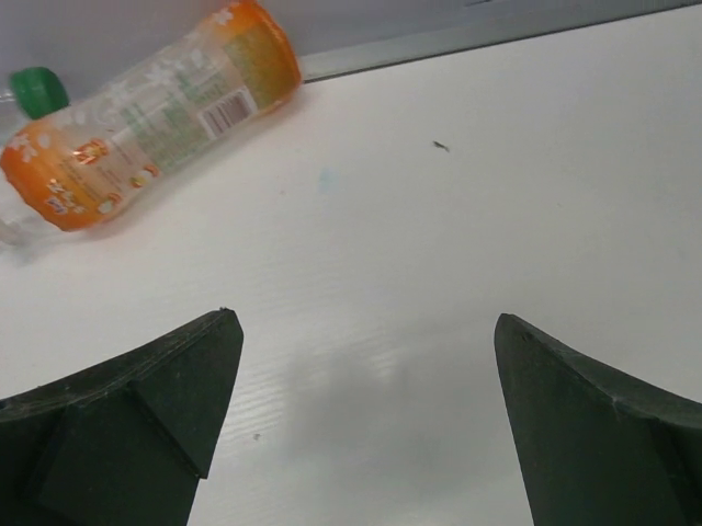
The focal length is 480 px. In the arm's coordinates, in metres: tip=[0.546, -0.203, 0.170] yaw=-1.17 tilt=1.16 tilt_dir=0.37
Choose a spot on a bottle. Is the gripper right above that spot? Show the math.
Bottle: at (81, 161)
Where the gripper would land: (359, 359)
Gap right in the image ≈ -0.152 m
Gap up in the image ≈ 0.099 m
Image right, in the arm's axes = (cos(yaw), sin(yaw)) = (cos(-1.17), sin(-1.17)) = (0.390, -0.921)
Image up, in the arm's axes = (-sin(yaw), cos(yaw)) = (0.921, 0.390)
Move = gap right * image right + gap up * image up = -0.152 * (0.390, -0.921) + 0.099 * (0.921, 0.390) = (0.032, 0.179) m
Target = tip + move = (0.546, -0.203) + (0.032, 0.179) = (0.578, -0.024) m
Distance to move = sqrt(0.032^2 + 0.179^2) = 0.182 m
Lined up (within 0.02 m)? 0.182 >= 0.02, so no
